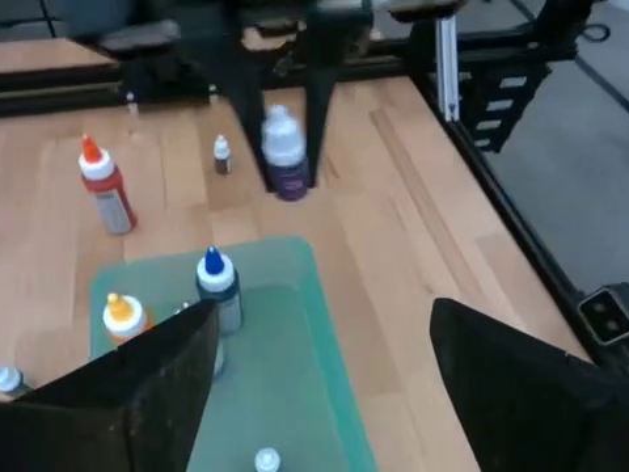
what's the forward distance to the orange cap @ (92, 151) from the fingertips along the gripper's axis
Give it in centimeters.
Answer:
28.3 cm
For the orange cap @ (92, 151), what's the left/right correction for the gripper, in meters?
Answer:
left by 0.187 m
